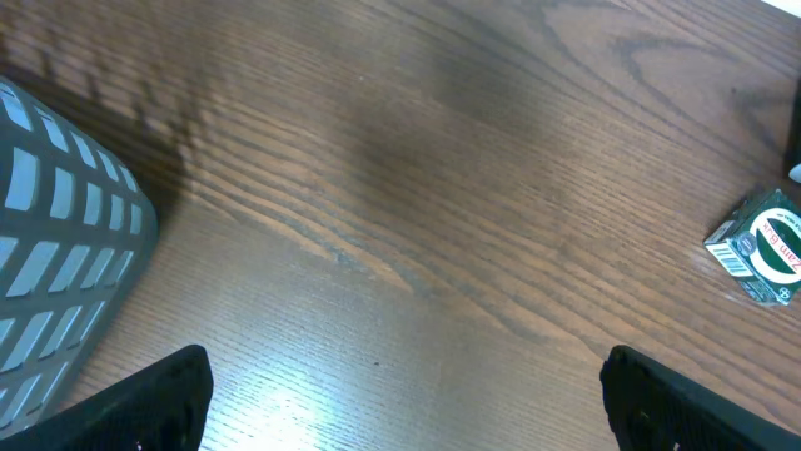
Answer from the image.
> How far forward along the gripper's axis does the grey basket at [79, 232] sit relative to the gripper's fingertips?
94 mm
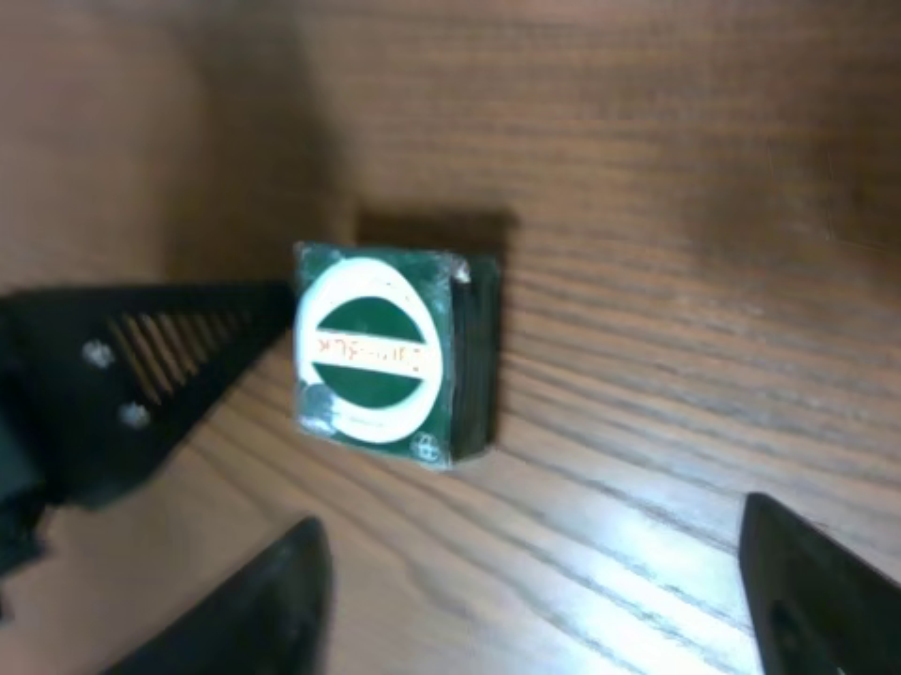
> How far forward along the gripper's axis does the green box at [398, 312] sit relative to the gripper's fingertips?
89 mm
